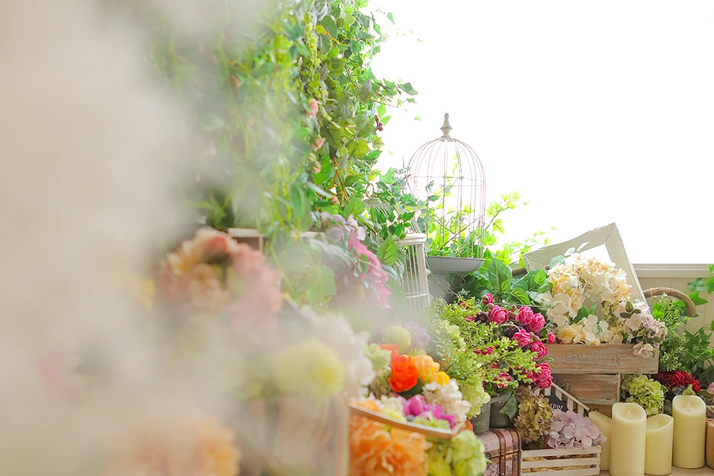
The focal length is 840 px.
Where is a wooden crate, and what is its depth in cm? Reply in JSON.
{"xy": [599, 360], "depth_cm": 194.1}
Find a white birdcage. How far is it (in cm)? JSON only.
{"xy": [450, 204], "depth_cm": 209.5}
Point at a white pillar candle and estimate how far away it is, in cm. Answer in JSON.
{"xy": [689, 431], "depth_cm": 197.6}
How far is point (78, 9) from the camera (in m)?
0.998
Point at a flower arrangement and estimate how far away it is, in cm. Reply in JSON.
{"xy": [602, 294], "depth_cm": 198.1}
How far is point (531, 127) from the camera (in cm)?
237.0
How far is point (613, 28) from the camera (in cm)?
233.9
